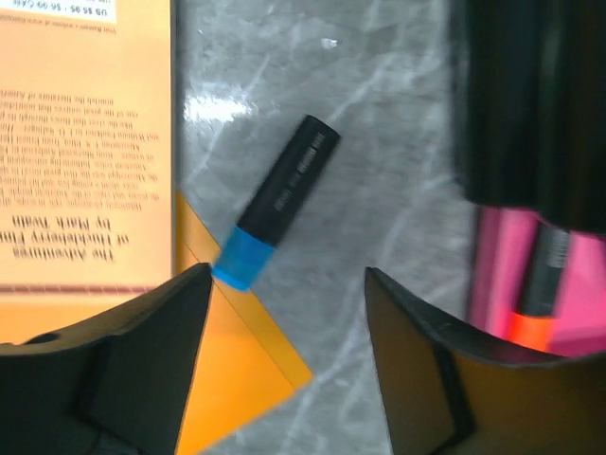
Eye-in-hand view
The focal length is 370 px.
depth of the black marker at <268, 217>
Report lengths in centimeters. ~20.5cm
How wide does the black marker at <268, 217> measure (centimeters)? ~2.5cm
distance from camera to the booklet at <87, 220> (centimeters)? ~18.4cm
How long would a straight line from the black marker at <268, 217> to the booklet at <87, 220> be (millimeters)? ~91mm
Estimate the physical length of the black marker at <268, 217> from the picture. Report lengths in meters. ~0.103m
